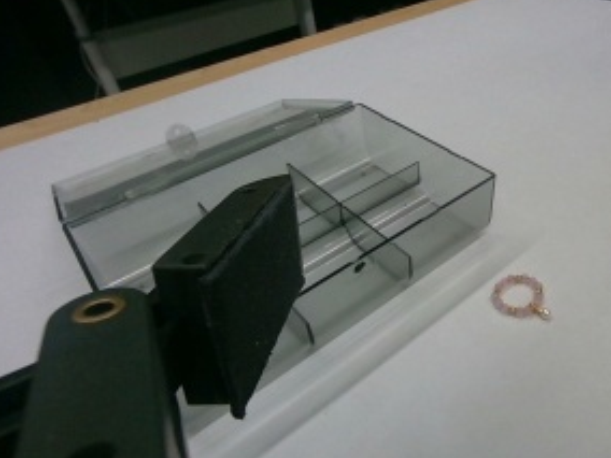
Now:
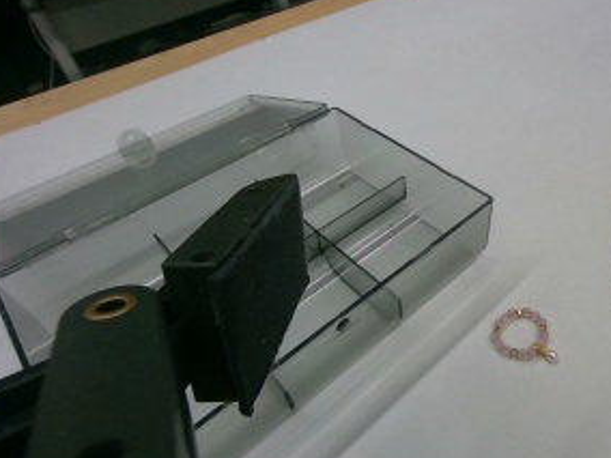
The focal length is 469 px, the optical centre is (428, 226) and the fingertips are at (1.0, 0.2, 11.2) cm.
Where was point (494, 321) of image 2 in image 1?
[495, 284]
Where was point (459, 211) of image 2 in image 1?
[464, 186]
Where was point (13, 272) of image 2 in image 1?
[83, 223]
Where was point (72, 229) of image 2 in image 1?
[131, 190]
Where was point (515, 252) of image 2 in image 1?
[518, 230]
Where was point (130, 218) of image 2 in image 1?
[180, 186]
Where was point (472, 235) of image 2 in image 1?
[476, 204]
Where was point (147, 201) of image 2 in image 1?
[194, 174]
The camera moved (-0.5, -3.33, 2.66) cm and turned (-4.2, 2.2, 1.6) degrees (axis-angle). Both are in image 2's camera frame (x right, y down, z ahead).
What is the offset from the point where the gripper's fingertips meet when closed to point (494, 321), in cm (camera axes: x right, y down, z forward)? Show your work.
In image 1: (495, 284)
Lens distortion: small
With the camera's turn undone = (495, 284) rotated by (4.2, -2.2, -1.6) degrees = (477, 248)
Parallax in y = 248 - 321 = -73 px
Pixels from centre = 248 - 226 = 22 px
Depth = (focal length * move down - pixels from centre * move ahead) / parallax = (469 * (-3.33) - 22 * 2.66) / (-73) = (-1561.77 - 58.52) / (-73) = -1620.29 / (-73) = 22.2 cm
Right of the camera = (x - centre x) * depth / focal length = (494 - 428) * 22.2 / 469 = 3.1 cm
Down from the camera = (y - centre y) * depth / focal length = (321 - 226) * 22.2 / 469 = 4.5 cm
Offset = (right, down, depth) - fingertips = (3.1, 4.5, 22.2) - (1.0, 0.2, 11.2) = (2.1, 4.3, 11.0) cm
Would closing now pinch that exact spot? no
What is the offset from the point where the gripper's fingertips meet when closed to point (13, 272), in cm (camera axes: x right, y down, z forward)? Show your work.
In image 1: (83, 223)
Lens distortion: small
With the camera's turn undone = (83, 223) rotated by (4.2, -2.2, -1.6) degrees = (53, 198)
Parallax in y = 198 - 272 = -74 px
Pixels from centre = 198 - 226 = -28 px
Depth = (focal length * move down - pixels from centre * move ahead) / parallax = (469 * (-3.33) - (-28) * 2.66) / (-74) = (-1561.77 - (-74.48)) / (-74) = -1487.29 / (-74) = 20.1 cm
Right of the camera: about -18.0 cm
Down from the camera: about 2.0 cm
Offset = (right, down, depth) - fingertips = (-18.0, 2.0, 20.1) - (1.0, 0.2, 11.2) = (-19.0, 1.8, 8.9) cm
Would closing now pinch that exact spot? no
